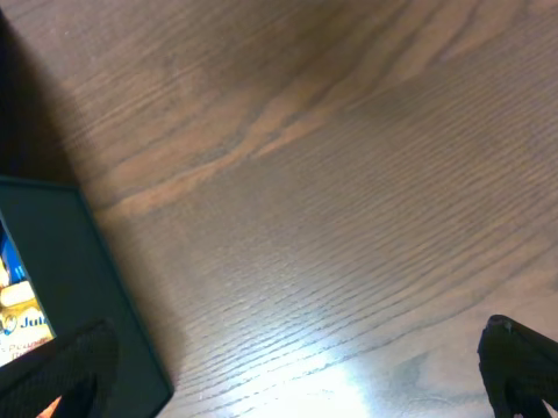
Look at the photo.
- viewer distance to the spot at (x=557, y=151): 253 mm
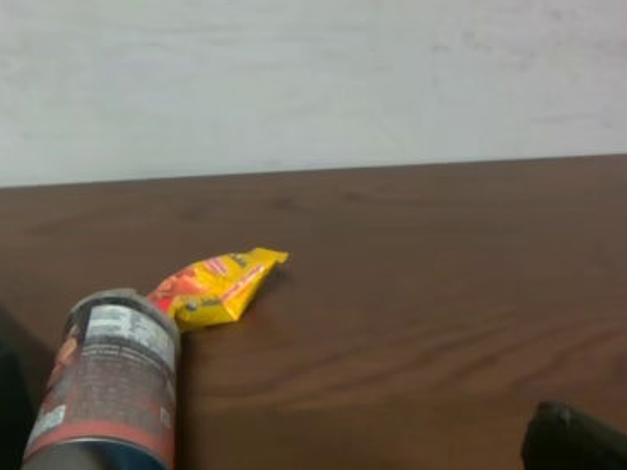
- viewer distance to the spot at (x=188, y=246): 470 mm
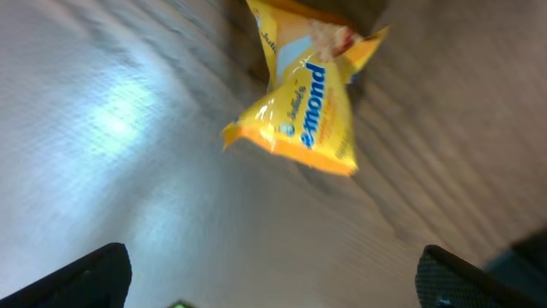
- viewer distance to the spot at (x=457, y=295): 76 mm
